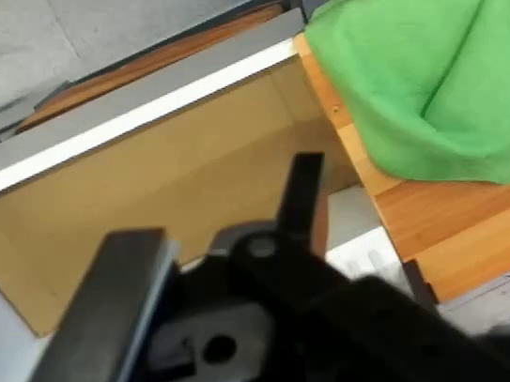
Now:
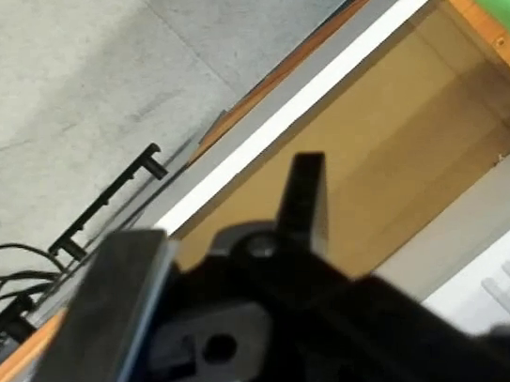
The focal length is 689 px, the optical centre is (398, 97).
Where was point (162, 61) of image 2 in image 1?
[18, 14]
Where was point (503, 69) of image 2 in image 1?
[333, 131]
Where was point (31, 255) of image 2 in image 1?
out of view
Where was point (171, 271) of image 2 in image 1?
on the gripper
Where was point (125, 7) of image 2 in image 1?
out of view
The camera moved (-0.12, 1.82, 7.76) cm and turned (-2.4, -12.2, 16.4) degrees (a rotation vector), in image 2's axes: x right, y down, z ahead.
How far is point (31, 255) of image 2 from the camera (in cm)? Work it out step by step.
Match in image 1: out of view, so can't triangulate
Estimated depth ≈ 106.3 cm
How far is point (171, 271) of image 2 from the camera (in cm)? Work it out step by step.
Match in image 1: it moves with the camera, so can't triangulate
Estimated depth ≈ 10.9 cm
